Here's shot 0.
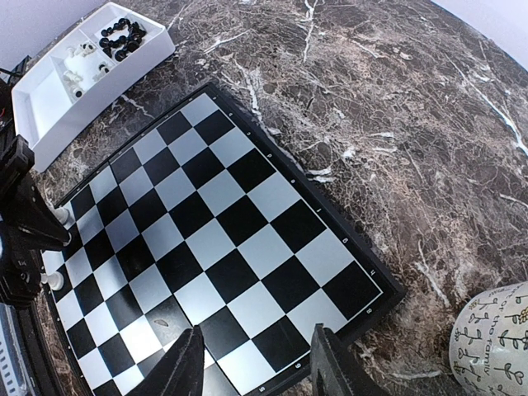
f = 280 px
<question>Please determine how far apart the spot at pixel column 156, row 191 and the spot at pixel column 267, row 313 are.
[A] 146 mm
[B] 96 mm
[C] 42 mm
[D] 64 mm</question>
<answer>[A]</answer>
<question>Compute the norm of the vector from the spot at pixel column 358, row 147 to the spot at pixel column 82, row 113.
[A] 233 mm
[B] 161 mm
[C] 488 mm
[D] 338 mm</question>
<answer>[D]</answer>
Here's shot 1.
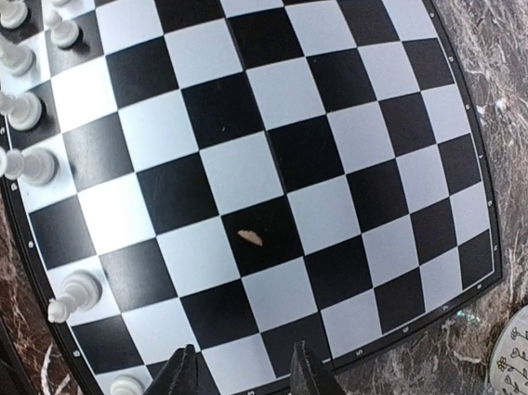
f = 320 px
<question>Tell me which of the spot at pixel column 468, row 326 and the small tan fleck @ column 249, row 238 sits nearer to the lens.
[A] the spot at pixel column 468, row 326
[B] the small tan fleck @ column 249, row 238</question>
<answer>[B]</answer>
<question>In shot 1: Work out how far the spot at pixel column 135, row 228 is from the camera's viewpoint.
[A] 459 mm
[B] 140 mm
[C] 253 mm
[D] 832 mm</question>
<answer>[B]</answer>
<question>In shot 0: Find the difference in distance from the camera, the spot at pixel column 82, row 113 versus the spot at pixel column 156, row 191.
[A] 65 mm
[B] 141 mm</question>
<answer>[A]</answer>
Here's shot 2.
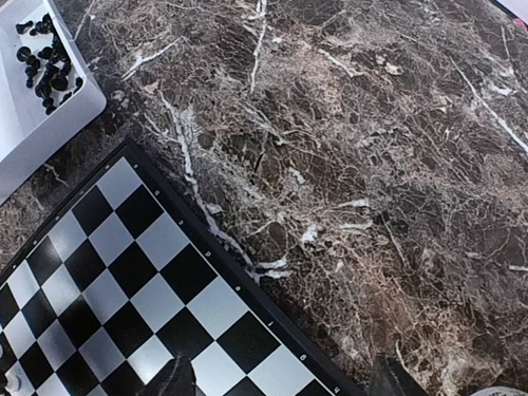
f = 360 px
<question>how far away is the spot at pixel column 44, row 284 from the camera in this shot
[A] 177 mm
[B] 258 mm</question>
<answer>[B]</answer>
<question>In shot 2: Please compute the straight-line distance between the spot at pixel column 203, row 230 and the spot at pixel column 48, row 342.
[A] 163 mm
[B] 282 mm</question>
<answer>[A]</answer>
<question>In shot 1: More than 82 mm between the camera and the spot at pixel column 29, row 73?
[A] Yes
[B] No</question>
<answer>[A]</answer>
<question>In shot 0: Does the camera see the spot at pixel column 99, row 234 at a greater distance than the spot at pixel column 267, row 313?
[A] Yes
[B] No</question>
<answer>[A]</answer>
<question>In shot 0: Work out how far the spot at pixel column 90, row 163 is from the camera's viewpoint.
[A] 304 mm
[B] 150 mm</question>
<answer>[A]</answer>
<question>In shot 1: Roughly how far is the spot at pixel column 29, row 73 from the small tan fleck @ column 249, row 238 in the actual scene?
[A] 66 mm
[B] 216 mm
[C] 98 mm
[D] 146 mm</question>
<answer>[D]</answer>
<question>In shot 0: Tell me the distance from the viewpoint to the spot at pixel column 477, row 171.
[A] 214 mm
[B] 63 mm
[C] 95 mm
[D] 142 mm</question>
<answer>[A]</answer>
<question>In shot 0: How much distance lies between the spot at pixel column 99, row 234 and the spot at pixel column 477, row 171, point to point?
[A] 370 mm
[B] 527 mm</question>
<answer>[A]</answer>
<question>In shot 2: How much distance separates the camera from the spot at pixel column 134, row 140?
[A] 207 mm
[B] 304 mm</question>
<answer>[B]</answer>
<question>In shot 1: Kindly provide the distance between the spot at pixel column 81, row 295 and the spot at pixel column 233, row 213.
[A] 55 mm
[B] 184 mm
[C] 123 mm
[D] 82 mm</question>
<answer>[D]</answer>
